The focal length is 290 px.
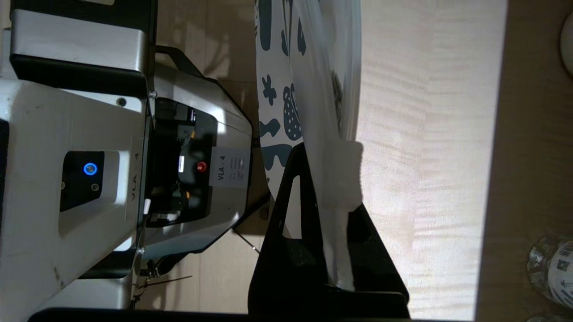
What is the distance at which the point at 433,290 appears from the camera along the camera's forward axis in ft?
0.930

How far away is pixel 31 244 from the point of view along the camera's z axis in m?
0.167

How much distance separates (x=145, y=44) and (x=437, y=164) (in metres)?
0.372

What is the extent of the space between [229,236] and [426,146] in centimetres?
89.0

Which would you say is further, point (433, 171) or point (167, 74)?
point (167, 74)

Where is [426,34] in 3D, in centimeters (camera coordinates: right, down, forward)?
(13.3, -12.2, 27.6)

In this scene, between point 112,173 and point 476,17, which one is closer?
point 476,17

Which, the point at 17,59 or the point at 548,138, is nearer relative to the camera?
the point at 548,138

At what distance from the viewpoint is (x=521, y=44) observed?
293 millimetres

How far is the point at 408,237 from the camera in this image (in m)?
0.278

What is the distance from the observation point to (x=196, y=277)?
3.363 feet

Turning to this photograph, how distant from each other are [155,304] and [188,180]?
0.569m

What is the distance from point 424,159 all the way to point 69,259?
0.312 metres

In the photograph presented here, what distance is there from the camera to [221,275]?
103.9 cm

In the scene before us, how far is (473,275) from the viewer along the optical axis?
0.952 ft

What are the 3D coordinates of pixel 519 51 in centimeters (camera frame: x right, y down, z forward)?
(23.7, -11.2, 29.3)

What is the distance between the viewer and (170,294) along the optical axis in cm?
101.4
